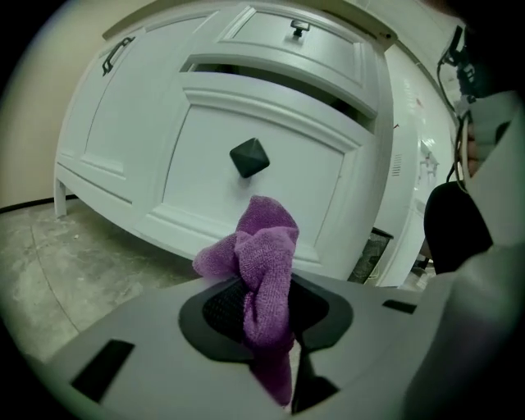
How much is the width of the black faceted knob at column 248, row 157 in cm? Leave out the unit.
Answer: 3.0
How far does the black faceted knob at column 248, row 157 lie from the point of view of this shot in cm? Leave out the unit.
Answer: 10.8
